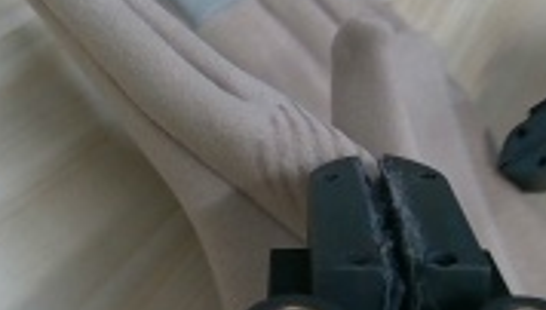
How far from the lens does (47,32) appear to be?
7.96 inches

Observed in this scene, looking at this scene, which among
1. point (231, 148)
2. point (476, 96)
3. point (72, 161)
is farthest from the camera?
point (476, 96)

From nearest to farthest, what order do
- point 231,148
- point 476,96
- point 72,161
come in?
1. point 231,148
2. point 72,161
3. point 476,96

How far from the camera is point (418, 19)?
266 millimetres

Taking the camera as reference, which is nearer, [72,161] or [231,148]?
[231,148]

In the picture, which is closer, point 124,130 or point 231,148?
point 231,148

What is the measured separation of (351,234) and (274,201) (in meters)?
0.06

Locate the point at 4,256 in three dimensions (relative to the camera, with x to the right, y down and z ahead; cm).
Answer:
(-6.4, 2.4, 16.3)

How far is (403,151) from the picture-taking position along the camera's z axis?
14.9 cm

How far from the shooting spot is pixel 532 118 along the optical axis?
20.8 centimetres

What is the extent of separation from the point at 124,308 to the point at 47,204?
0.03m

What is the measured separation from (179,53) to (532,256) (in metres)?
0.13

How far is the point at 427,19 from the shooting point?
0.27m

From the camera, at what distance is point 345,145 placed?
13.9 centimetres

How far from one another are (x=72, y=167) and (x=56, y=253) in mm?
25

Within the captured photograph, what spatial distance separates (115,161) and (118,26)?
1.69 inches

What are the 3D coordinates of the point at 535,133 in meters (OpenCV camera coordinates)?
(0.083, -0.007, 0.205)

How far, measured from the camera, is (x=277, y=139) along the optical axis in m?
0.14

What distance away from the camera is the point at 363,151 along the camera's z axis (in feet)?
0.45

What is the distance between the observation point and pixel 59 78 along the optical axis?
195 mm

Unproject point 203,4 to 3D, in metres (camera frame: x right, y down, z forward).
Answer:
(-0.021, -0.048, 0.214)

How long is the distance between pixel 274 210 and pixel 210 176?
0.02 meters

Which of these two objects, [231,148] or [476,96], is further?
[476,96]
